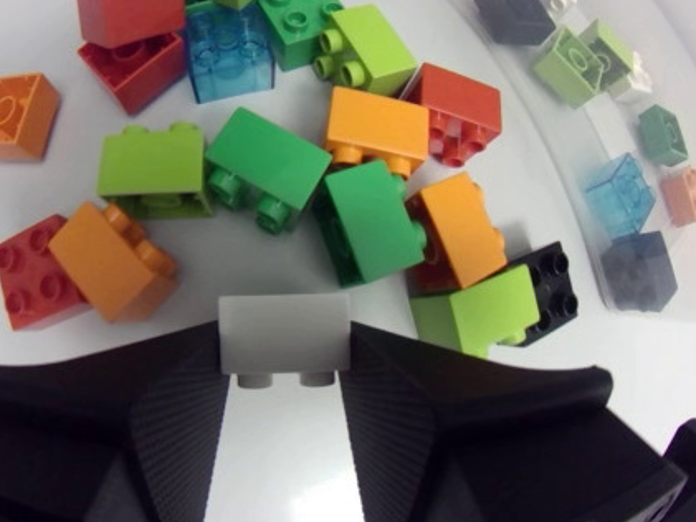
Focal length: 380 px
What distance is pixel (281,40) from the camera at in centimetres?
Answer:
12
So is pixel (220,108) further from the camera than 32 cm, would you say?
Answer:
no
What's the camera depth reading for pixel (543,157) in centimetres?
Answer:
16
